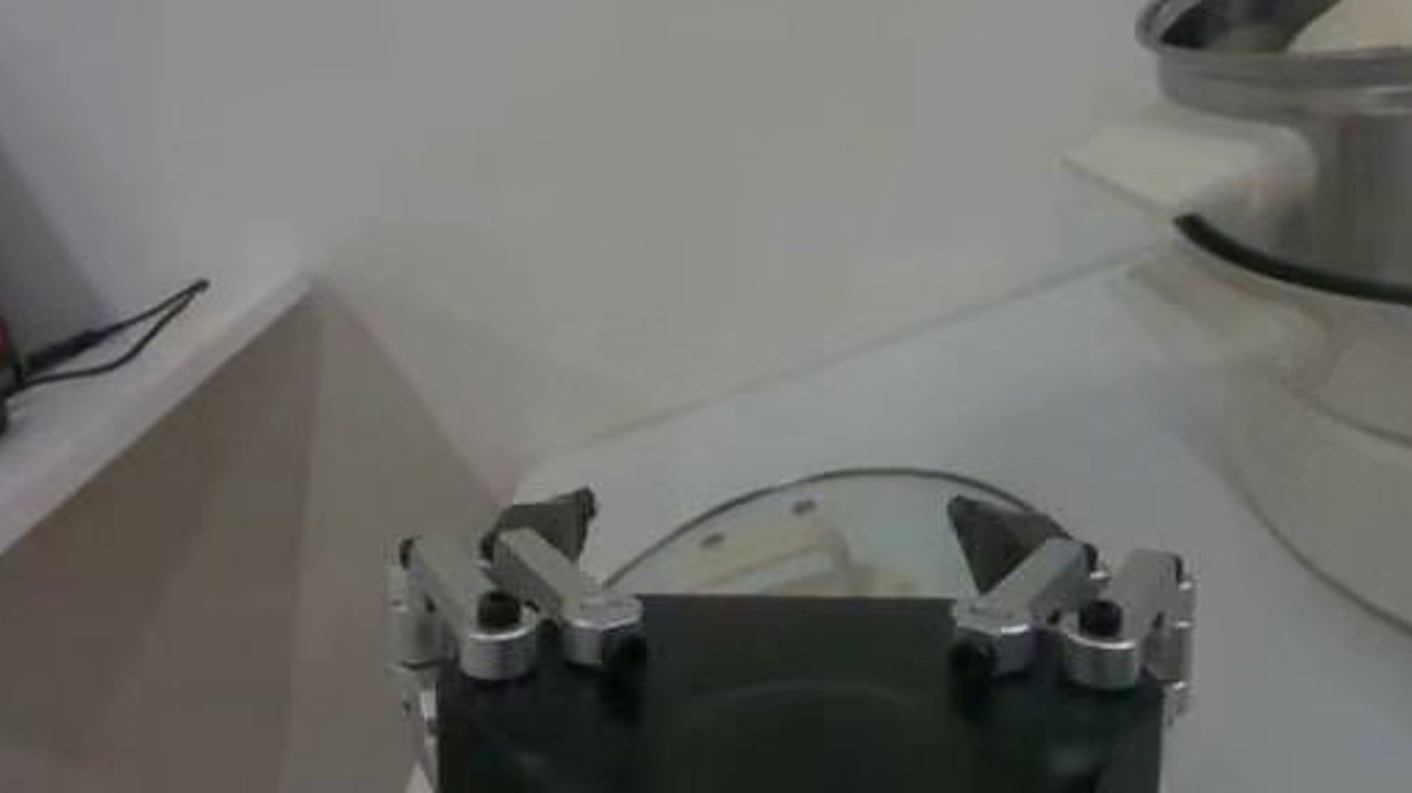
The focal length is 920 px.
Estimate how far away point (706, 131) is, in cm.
61.2
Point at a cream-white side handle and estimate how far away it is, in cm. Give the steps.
Position in the image: (1183, 159)
Opposite edges: (1086, 144), (1311, 191)
Size in the image = √((1311 - 1086)² + (191 - 144)²) = 230 px
Real size ≈ 7.6 cm
Depth = focal length · real size / size in the image = 920 · 7.6 / 230 = 30.4 cm
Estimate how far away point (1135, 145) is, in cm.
30.4
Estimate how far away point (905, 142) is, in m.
0.61
